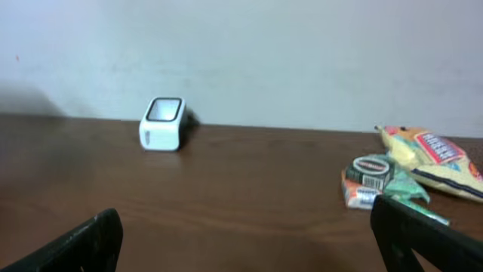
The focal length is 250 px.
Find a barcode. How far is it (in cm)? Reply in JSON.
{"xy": [370, 183], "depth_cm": 39.7}
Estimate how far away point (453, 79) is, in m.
0.56
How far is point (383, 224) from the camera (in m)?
0.09
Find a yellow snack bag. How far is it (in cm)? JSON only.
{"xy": [436, 162], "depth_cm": 43.5}
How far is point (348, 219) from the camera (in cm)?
37.7
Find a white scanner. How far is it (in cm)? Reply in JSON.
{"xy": [163, 123], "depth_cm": 53.3}
